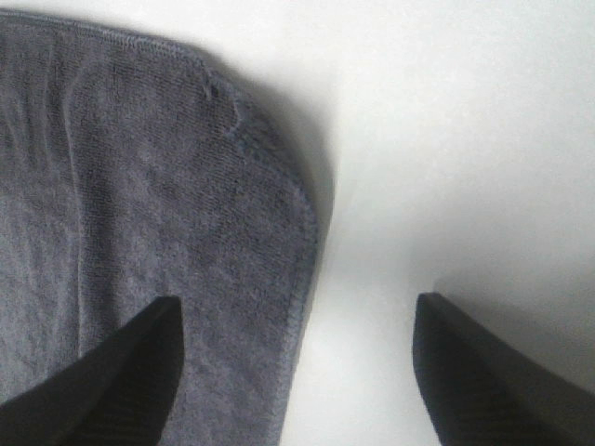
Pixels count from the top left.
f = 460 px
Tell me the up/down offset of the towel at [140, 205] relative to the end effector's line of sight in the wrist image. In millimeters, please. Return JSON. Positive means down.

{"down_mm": -1}

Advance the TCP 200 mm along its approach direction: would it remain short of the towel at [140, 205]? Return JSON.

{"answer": false}

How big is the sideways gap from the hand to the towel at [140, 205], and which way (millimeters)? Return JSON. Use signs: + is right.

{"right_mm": -66}

